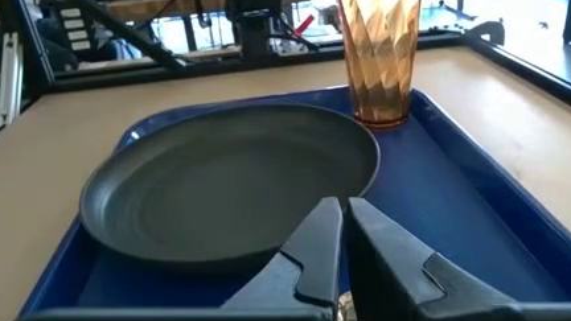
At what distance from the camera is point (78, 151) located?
55.5cm

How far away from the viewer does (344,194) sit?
372mm

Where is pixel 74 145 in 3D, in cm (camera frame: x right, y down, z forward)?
(-27.3, -1.9, 56.9)

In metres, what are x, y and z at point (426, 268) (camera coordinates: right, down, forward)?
(0.023, 0.017, 0.068)

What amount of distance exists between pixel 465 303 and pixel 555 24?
4616 mm

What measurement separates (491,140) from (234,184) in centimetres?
26.8

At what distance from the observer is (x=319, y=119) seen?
46.2 cm

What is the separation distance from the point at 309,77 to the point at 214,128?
0.265 meters

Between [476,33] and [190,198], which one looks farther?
[476,33]

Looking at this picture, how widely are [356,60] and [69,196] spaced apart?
33.8 cm

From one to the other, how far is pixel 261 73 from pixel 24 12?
40.1 cm

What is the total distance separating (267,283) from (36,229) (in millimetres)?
417

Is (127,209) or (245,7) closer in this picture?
(127,209)

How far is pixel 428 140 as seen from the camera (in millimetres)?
446

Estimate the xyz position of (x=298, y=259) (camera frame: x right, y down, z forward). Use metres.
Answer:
(0.002, 0.016, 0.071)

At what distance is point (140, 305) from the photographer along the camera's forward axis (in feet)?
0.977

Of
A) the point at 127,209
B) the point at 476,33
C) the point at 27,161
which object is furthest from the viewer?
the point at 476,33

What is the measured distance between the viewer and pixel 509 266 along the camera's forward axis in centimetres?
27.6

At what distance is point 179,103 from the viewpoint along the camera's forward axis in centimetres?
66.3

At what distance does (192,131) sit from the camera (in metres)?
0.477

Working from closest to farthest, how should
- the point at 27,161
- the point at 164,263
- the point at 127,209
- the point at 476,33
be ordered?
the point at 164,263
the point at 127,209
the point at 27,161
the point at 476,33

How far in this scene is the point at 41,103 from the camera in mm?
751

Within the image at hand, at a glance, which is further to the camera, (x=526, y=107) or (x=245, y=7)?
(x=245, y=7)
